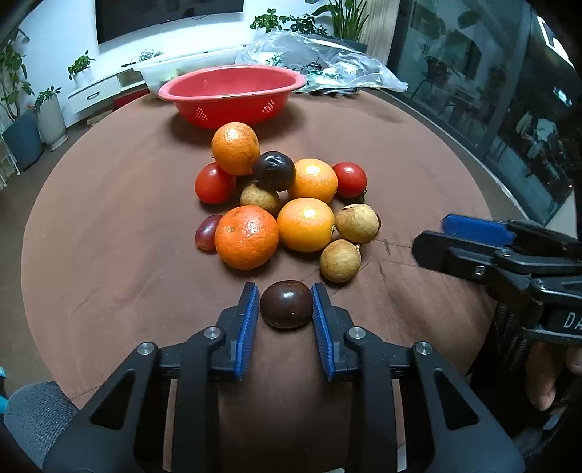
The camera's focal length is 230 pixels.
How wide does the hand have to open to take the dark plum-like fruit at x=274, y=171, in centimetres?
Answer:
2.7 cm
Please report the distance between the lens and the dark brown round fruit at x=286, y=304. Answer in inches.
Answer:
4.2 in
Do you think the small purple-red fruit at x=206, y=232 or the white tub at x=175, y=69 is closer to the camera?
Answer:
The small purple-red fruit
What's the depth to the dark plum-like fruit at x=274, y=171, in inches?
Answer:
5.4 in
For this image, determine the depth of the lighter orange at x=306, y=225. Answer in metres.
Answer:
0.129 m
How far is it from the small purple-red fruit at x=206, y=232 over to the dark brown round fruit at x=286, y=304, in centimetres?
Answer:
7.1 cm
